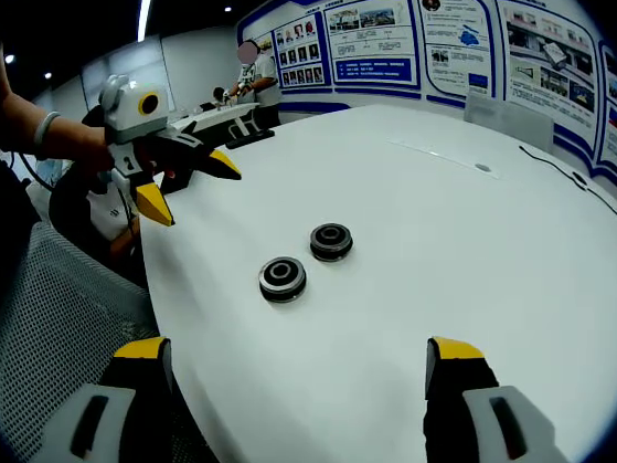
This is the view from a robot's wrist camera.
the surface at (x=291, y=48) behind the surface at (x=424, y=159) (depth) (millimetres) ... 2197
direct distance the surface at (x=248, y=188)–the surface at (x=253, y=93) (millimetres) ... 2222
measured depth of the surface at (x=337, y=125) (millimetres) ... 715
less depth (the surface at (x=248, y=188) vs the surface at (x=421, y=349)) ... surface at (x=421, y=349)
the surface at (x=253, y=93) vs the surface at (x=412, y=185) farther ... surface at (x=253, y=93)
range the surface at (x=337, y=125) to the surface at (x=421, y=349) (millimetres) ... 718
